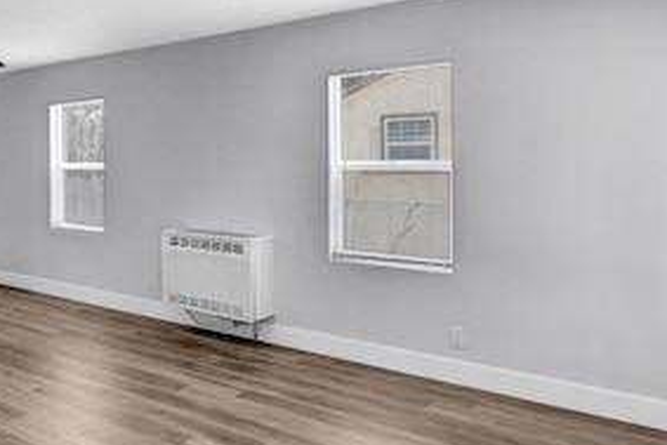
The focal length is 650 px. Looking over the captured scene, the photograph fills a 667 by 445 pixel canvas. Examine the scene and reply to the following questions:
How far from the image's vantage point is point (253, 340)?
514 centimetres

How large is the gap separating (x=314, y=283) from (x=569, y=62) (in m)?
2.22

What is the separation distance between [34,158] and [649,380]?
18.8ft

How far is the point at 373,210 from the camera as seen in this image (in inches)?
190

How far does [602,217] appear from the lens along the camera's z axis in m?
3.84

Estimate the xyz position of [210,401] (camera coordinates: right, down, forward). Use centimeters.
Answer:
(-75, 104, 386)

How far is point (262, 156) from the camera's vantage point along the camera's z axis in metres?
5.02

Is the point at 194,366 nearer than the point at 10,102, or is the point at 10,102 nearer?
the point at 194,366

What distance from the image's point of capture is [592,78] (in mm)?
3798

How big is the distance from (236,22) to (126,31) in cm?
94

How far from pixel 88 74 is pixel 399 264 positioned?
3.64m

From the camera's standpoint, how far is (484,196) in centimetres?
415

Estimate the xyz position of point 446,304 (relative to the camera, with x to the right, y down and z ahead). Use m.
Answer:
(0.66, 0.49, 4.34)

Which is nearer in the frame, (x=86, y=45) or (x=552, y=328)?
(x=552, y=328)

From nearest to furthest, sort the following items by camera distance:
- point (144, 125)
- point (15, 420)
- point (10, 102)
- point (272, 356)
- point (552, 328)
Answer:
point (15, 420), point (552, 328), point (272, 356), point (144, 125), point (10, 102)

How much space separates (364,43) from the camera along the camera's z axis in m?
4.48

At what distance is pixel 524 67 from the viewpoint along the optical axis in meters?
3.96

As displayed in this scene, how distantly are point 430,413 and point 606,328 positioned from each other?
1047 millimetres

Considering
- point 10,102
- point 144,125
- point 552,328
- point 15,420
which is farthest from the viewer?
point 10,102

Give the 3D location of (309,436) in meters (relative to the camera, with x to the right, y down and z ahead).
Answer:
(-0.15, 1.08, 3.46)

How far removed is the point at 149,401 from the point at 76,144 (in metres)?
3.63

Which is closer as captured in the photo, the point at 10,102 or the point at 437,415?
the point at 437,415

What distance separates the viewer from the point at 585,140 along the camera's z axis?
3846 millimetres
